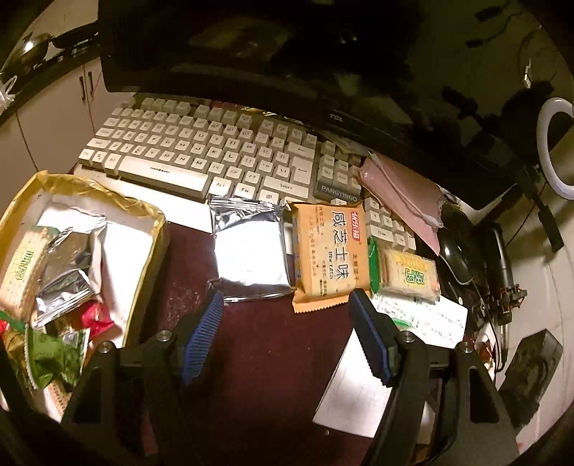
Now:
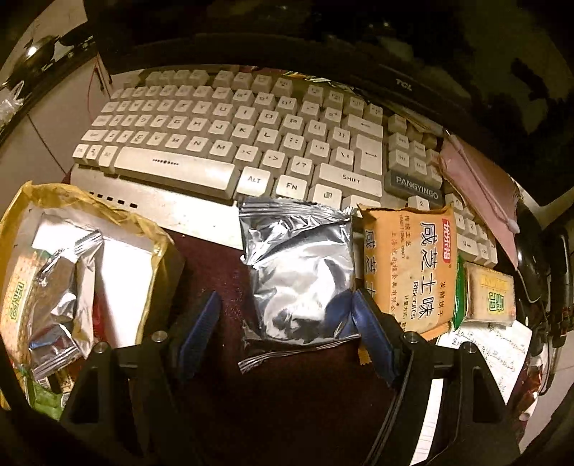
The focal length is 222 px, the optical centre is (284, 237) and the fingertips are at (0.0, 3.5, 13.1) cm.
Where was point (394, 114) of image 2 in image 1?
[326, 141]
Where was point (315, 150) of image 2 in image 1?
[262, 167]
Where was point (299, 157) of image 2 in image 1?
[251, 172]
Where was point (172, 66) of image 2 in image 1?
[162, 94]
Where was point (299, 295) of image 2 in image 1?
[248, 261]
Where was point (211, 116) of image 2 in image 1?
[192, 140]
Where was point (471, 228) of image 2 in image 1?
[386, 222]
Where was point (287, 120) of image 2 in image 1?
[245, 146]
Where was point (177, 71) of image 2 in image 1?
[166, 100]
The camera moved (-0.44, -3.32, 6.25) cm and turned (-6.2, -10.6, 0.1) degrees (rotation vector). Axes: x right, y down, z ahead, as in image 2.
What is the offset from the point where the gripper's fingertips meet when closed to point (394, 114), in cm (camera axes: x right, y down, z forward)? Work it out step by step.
Match in image 1: (326, 141)
Lens distortion: too large to triangulate
Depth: about 15.8 cm
Right of the camera: about 9.8 cm
Down from the camera: about -11.0 cm
Offset = (right, down, depth) - fingertips = (9.8, -11.0, 15.8) - (0.0, 3.5, 13.1) = (9.8, -14.5, 2.7) cm
Between the fingers? no
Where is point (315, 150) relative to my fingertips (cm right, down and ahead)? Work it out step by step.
Match in image 1: (262, 167)
Lens distortion: too large to triangulate
Depth: about 13.9 cm
Right of the camera: about 2.0 cm
Down from the camera: about -5.8 cm
Offset = (right, down, depth) - fingertips = (2.0, -5.8, 13.9) - (0.0, 3.5, 13.1) = (2.0, -9.3, 0.8) cm
Between the fingers? no
